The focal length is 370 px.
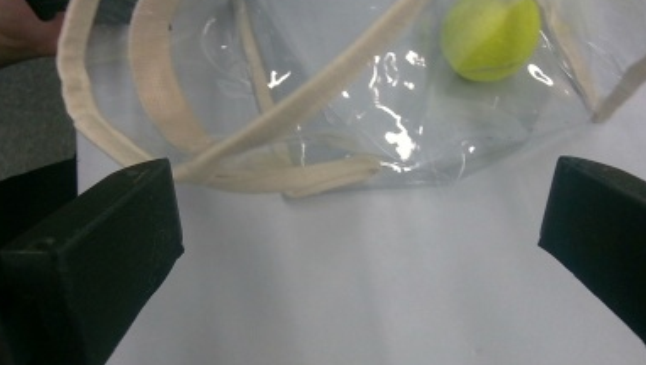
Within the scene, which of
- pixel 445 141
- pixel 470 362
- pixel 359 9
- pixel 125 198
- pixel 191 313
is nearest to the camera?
pixel 125 198

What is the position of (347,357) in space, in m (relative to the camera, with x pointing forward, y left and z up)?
(0.234, -0.016, -0.111)

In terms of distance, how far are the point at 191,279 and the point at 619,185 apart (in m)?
0.25

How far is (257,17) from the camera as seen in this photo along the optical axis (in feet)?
1.06

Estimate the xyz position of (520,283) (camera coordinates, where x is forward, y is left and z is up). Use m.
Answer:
(0.240, -0.131, -0.067)

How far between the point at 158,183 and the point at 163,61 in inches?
5.40

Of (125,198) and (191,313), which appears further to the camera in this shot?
(191,313)

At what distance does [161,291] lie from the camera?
254mm

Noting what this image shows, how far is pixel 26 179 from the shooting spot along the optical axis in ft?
1.40

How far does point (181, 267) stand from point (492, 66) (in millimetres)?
269

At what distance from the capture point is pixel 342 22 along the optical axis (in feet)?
1.03

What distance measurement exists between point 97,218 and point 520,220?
0.26 m

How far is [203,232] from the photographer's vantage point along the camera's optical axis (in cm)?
26.5

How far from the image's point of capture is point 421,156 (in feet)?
0.88

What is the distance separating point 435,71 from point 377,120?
64 mm

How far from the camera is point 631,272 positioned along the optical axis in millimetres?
68

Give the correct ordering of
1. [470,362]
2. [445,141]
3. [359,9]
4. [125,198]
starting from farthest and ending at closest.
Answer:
[359,9] → [445,141] → [470,362] → [125,198]

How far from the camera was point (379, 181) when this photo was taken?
265 millimetres

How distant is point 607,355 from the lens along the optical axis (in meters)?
0.22

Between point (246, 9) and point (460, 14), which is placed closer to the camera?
point (460, 14)

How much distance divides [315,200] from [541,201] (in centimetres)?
16.1

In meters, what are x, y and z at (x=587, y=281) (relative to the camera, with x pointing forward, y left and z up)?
(0.078, -0.058, -0.022)
